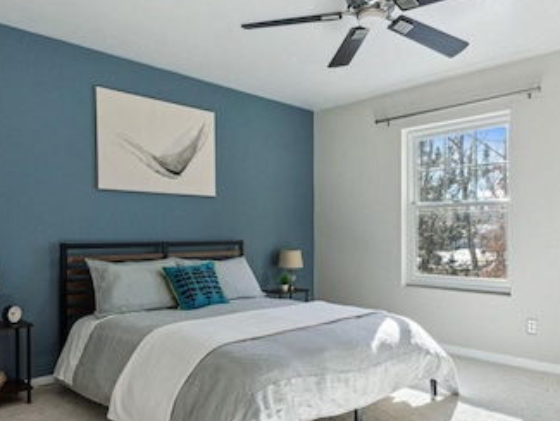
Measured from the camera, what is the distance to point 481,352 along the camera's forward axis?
411 cm

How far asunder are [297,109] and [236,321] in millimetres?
3397

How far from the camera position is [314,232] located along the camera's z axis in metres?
5.81

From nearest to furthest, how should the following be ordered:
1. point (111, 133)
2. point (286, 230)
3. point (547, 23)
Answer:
point (547, 23)
point (111, 133)
point (286, 230)

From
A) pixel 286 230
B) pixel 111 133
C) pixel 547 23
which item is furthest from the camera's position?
pixel 286 230

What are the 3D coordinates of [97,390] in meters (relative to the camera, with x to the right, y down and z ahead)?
(-1.12, 1.14, 3.03)

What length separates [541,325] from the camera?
3726 mm

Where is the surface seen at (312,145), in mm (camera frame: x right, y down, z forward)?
(430, -744, 5887)

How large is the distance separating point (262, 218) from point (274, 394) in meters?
3.28

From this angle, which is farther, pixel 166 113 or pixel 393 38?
pixel 166 113

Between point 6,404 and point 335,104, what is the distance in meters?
4.17

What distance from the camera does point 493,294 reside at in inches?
162

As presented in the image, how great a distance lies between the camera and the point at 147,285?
3.74m

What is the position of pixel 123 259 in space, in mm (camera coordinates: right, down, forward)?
(-1295, 444, 4215)

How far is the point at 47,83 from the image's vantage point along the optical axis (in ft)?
13.2

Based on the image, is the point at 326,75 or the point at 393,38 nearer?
the point at 393,38

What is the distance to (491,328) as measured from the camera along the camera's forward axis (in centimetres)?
407

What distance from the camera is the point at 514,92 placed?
13.3 ft

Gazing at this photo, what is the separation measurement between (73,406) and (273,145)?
326cm

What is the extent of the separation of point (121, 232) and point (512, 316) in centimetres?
349

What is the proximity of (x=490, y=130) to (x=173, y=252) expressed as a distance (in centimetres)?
315

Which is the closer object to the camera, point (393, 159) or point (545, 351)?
point (545, 351)

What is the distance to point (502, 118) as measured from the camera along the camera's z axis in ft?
13.8
